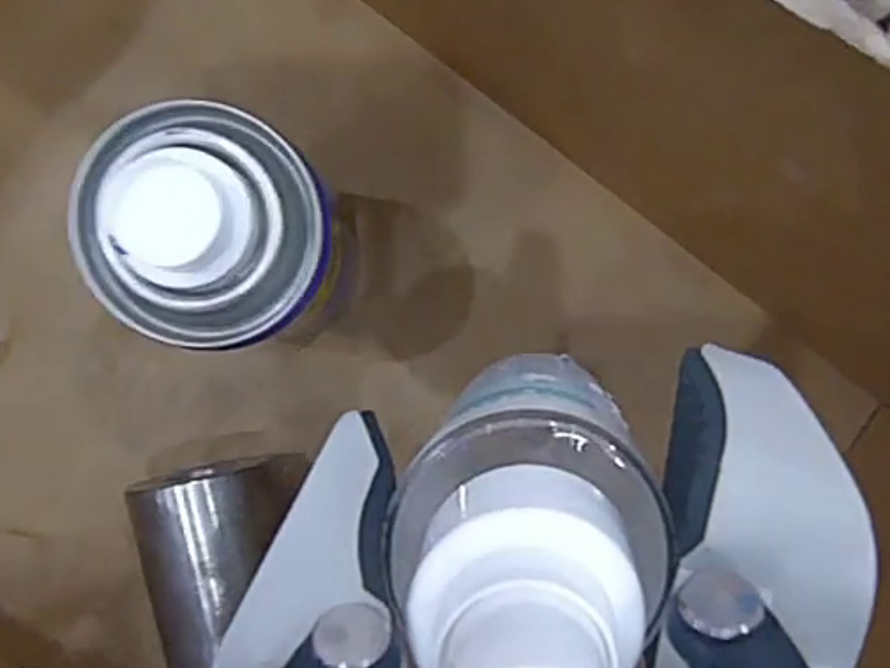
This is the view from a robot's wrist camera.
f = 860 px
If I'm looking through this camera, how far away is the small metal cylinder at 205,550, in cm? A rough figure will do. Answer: 22
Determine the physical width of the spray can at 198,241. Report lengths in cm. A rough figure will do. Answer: 4
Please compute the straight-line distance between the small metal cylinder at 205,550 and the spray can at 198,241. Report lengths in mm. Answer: 107
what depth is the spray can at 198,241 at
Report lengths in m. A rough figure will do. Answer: 0.14
